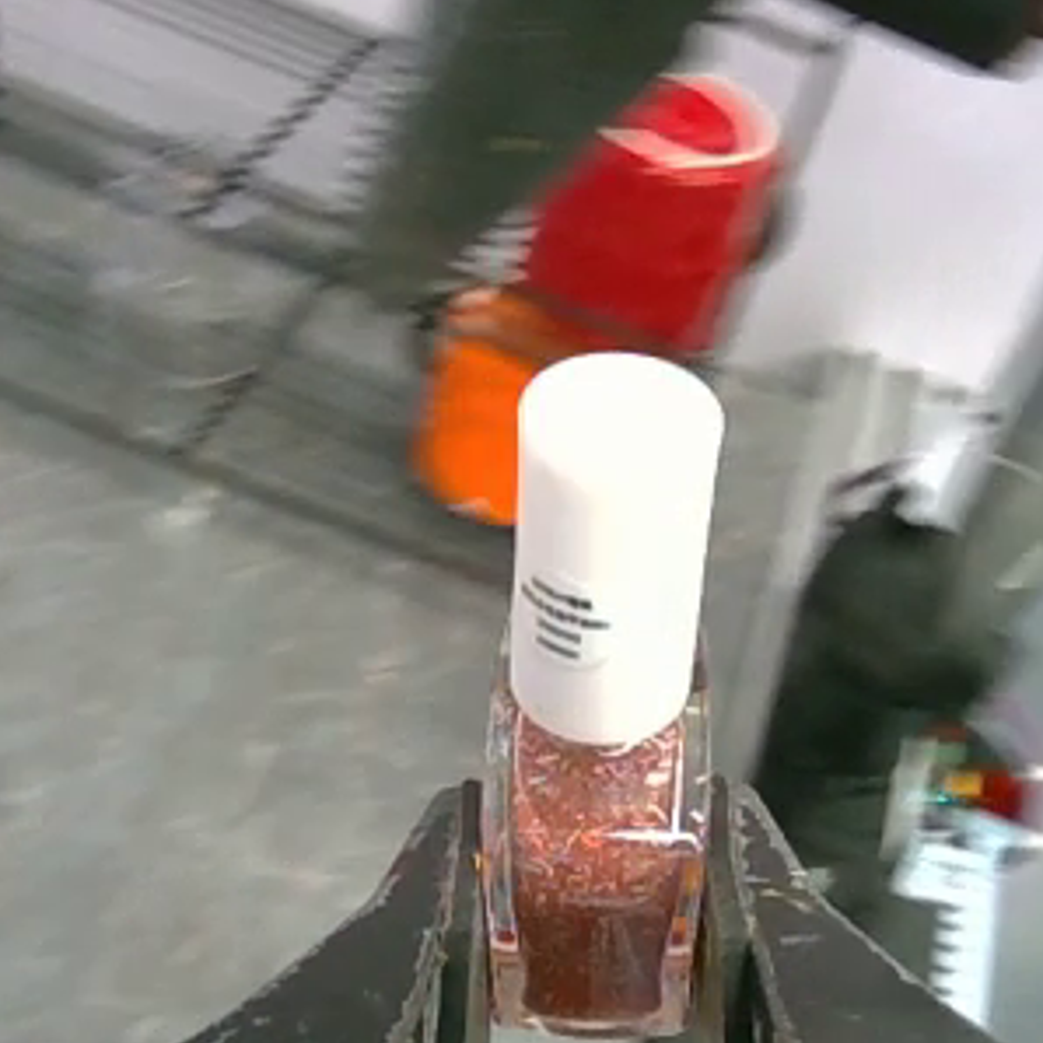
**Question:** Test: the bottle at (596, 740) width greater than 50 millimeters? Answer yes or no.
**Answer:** no

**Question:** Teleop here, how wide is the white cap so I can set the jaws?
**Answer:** ~15 millimeters

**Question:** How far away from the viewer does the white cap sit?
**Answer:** ~102 millimeters

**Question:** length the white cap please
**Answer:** ~33 millimeters

